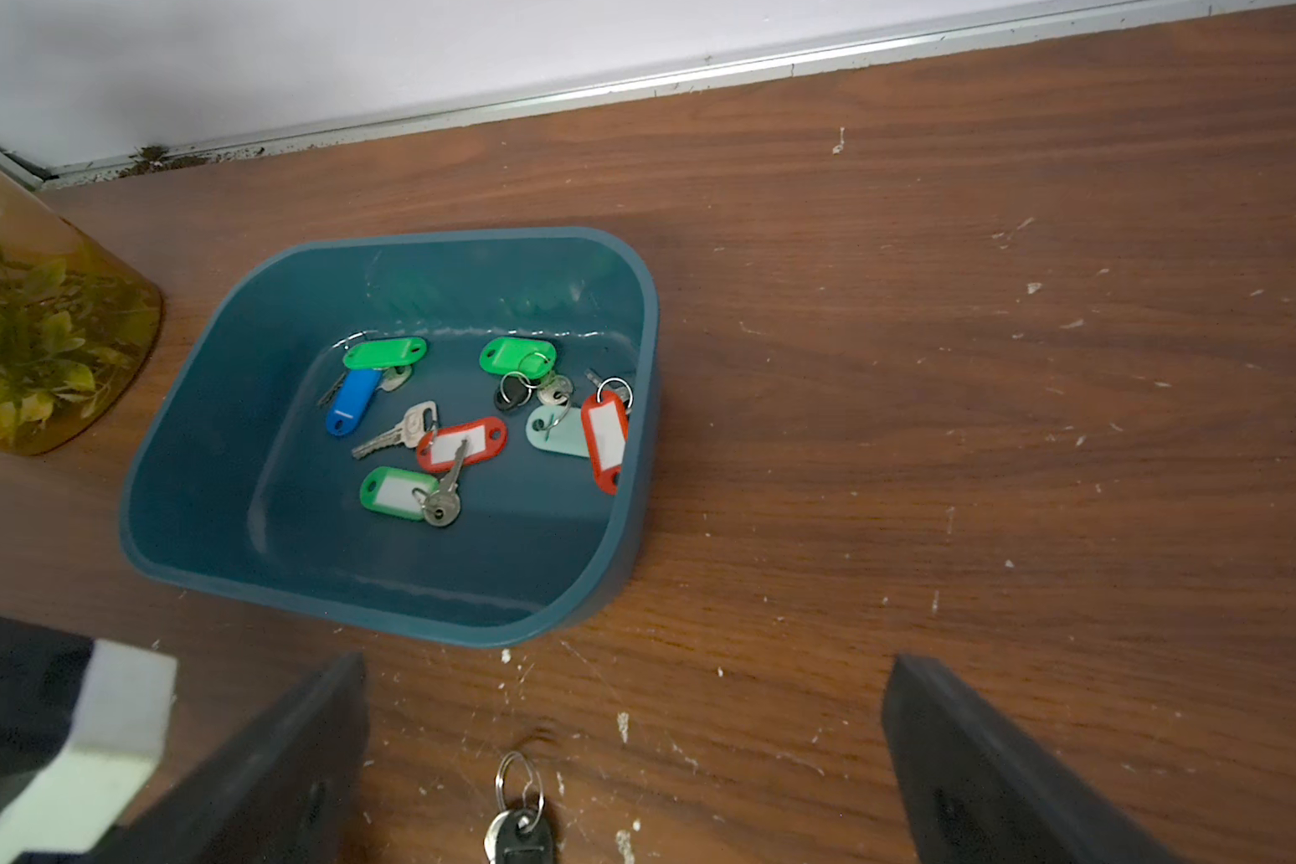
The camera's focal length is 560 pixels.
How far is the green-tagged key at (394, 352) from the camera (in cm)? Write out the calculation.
Real size ≈ 5.4 cm
Opposite edges: (343, 359), (426, 349)
Apparent size = sqrt((426 - 343)^2 + (359 - 349)^2) = 84 px
Depth = focal length * real size / apparent size = 560 * 5.4 / 84 = 36.0 cm
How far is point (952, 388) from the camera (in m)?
0.250
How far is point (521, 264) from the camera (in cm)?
28.6
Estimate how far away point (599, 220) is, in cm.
36.5
